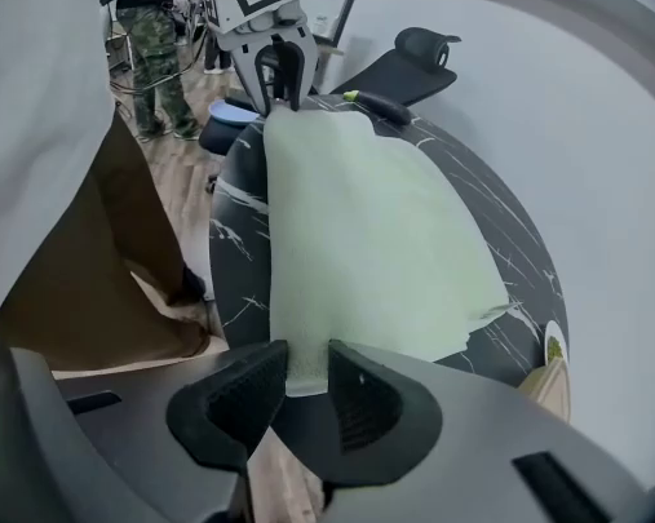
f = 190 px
Q1. does the spot at pixel column 266, row 320 sit closer to the lens than the towel at column 368, row 230 does
Reply YES or NO.
A1. YES.

Q2. How far is the towel at column 368, row 230 located from the spot at pixel column 349, row 305? Tell me briefly.
A2. Roughly 0.063 m.

Q3. Checking: how far is the spot at pixel column 321, row 213 from my camera right now? Answer in a sentence.
A3. That's 0.149 m.

Q4. Camera distance of the spot at pixel column 437, row 164? Tell me briefly.
A4. Close to 0.336 m.

Q5. How far apart are the spot at pixel column 437, row 164 and the spot at pixel column 420, row 348 in real space, point to point? Tell me briefly.
A5. Around 0.350 m, point to point.

Q6. Where along the depth axis is the spot at pixel column 450, row 262, counting from the camera? Answer in a sentence.
A6. It's 0.178 m away.

Q7. Find the depth of the spot at pixel column 420, row 348. Tell me briefly.
A7. Roughly 0.142 m from the viewpoint.

